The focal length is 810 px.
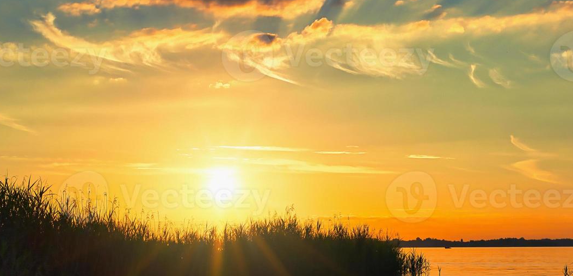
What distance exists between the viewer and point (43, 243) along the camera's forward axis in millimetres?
23426

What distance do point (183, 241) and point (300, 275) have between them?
5.51m

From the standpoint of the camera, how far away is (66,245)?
2398 cm

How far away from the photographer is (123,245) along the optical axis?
26.1 meters

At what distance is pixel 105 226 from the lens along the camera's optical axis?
25618 millimetres

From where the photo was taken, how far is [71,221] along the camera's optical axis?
24367mm

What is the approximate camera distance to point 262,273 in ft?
110

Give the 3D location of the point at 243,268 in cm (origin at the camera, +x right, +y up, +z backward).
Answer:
(-173, -532, -3341)

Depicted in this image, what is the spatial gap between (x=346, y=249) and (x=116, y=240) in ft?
45.0

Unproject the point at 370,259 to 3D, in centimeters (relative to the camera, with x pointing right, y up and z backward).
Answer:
(393, -571, -3787)

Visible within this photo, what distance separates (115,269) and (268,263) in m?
9.96

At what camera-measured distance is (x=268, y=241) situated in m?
34.9

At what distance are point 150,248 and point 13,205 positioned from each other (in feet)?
19.6

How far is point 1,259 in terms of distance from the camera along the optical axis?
21.7 m

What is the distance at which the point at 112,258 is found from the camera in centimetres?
2527

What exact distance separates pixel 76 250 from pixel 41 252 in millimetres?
1130

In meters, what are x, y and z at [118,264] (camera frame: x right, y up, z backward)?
(-5.09, -3.89, -25.51)
